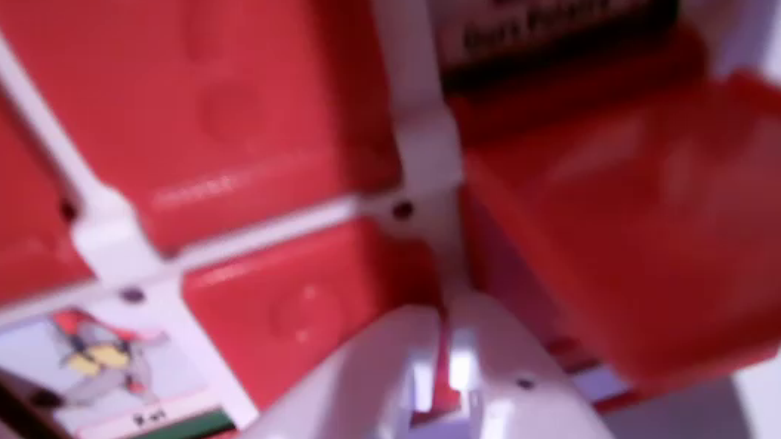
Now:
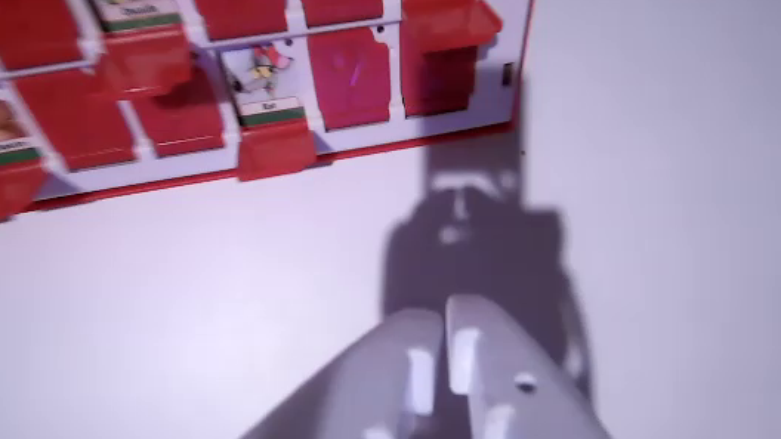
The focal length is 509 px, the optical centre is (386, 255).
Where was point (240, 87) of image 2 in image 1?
[56, 400]
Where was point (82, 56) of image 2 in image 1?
out of view
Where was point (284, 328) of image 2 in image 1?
out of view
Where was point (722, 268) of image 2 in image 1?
out of view
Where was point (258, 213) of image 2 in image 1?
out of view
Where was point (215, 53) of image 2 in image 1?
out of view
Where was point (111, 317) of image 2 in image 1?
out of view
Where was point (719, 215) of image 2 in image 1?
out of view
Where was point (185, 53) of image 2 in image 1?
out of view
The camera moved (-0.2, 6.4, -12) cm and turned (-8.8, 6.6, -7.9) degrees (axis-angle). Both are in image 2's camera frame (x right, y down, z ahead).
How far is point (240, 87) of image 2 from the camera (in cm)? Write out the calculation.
Same point in image 1: (56, 400)
Lens distortion: small
Corrected for the turn = (56, 400) rotated by (8.8, -6.6, 7.9) degrees = (-37, 274)
Disparity in x = -37 - 240 = -277 px
Pixels from centre = -37 - 386 = -423 px
Depth = (focal length * move right - pixels from centre * move ahead) / disparity = (509 * (-0.2) - (-423) * (-12)) / (-277) = (-101.8 - 5076) / (-277) = -5177.8 / (-277) = 18.7 cm
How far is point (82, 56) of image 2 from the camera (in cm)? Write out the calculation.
Same point in image 1: out of view, so can't triangulate
Estimated depth ~ 16.1 cm
